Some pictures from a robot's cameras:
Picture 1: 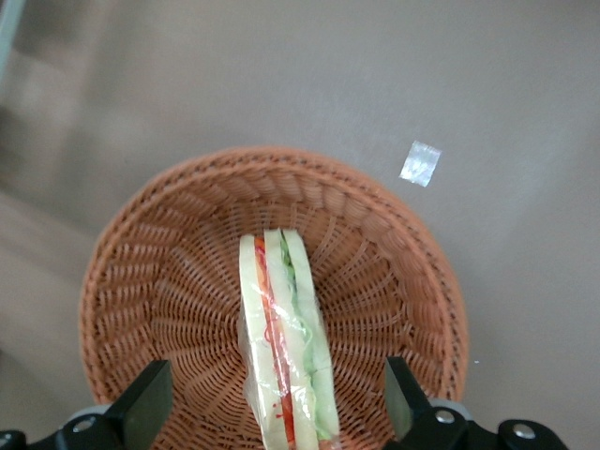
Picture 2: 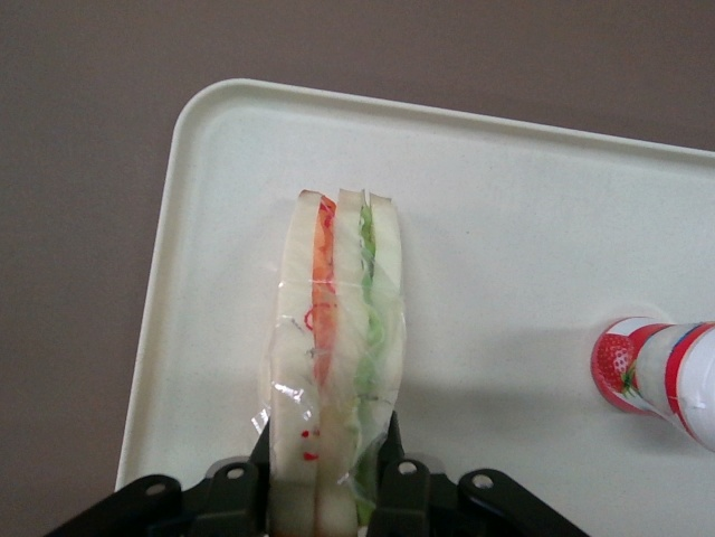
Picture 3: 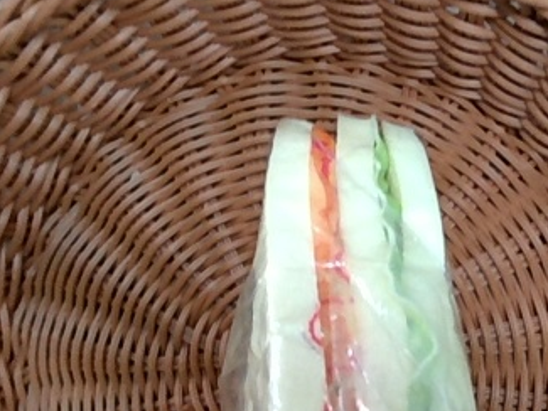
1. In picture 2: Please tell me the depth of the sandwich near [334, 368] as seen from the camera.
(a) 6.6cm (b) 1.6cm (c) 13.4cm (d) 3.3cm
c
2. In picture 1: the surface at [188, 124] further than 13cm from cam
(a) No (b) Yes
b
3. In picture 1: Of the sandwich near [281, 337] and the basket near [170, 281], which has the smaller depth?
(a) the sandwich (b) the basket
a
